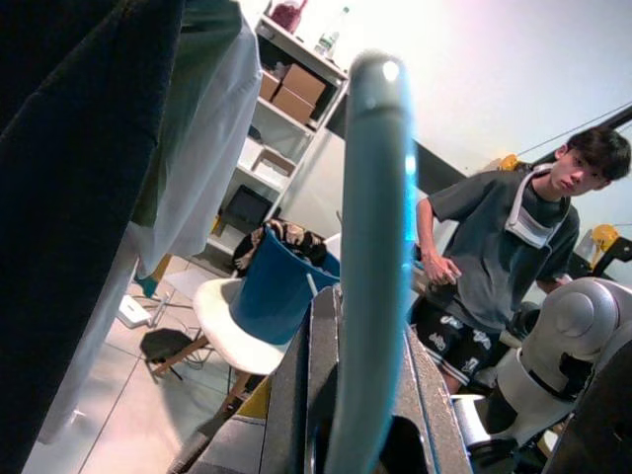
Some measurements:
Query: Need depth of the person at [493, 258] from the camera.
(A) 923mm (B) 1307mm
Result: B
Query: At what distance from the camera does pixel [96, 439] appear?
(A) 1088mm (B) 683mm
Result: A
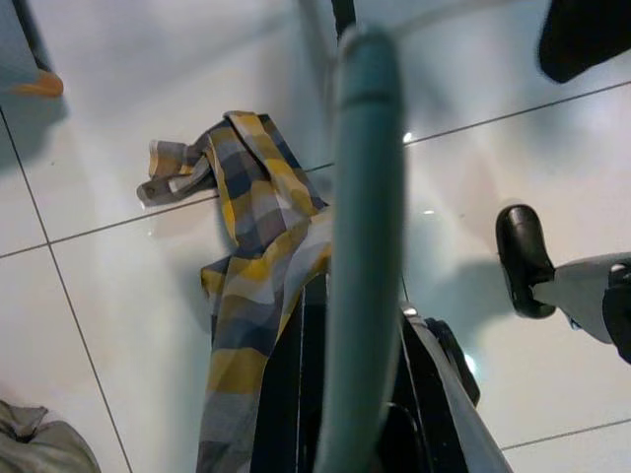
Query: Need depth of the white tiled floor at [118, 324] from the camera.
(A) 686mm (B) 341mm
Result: A
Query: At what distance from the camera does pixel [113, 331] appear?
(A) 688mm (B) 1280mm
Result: A
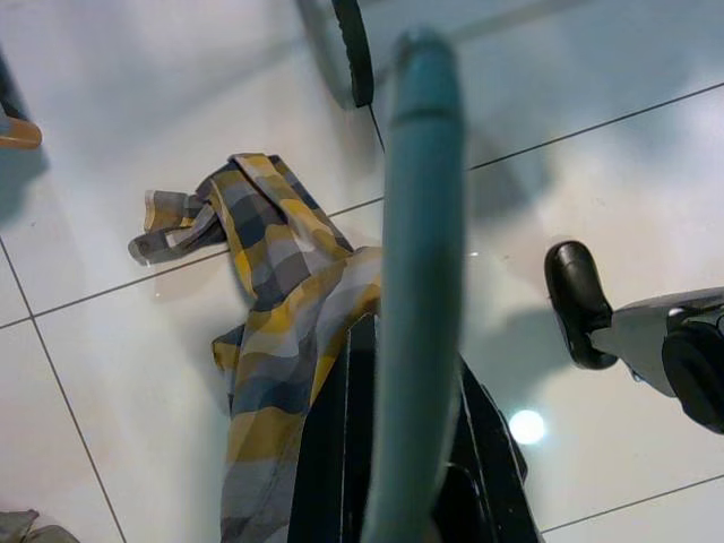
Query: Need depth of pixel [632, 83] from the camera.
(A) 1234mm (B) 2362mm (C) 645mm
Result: C
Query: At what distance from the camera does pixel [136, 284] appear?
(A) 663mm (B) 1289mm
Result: A
